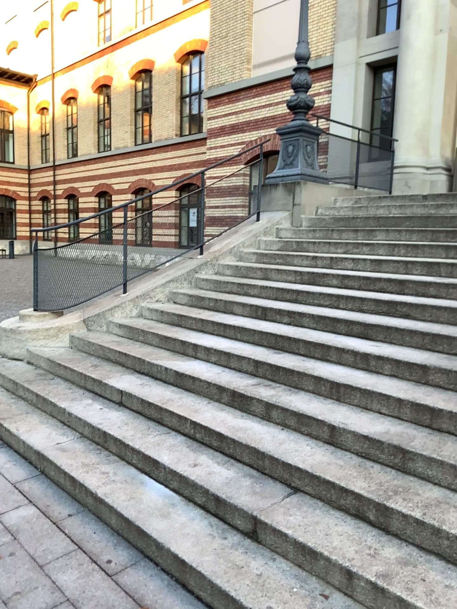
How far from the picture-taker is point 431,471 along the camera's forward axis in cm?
244

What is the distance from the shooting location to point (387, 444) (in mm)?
2656

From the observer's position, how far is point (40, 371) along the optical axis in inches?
187

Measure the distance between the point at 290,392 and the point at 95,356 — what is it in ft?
6.90

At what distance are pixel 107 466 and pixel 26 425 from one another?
3.45 feet

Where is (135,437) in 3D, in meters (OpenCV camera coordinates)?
(-0.61, 0.92, 3.31)

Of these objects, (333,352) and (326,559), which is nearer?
(326,559)

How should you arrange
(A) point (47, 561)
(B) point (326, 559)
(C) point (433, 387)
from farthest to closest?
(C) point (433, 387), (A) point (47, 561), (B) point (326, 559)

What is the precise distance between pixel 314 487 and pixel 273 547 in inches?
14.6

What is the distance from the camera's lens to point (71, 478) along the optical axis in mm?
3100

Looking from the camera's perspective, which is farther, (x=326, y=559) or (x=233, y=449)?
(x=233, y=449)

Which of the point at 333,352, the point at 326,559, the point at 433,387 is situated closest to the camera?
the point at 326,559

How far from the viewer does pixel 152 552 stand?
2.50m

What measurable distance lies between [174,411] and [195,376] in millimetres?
450

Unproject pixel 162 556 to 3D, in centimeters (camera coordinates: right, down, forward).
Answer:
(-32, 126, 245)

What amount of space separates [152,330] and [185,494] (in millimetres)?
2255

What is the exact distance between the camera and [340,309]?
4.16 meters

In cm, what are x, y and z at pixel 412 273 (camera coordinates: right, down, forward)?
(159, -21, 435)

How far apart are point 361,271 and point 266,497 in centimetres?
265

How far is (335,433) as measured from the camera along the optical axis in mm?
2844

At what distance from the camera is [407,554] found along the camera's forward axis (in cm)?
211

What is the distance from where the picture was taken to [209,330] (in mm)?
4457
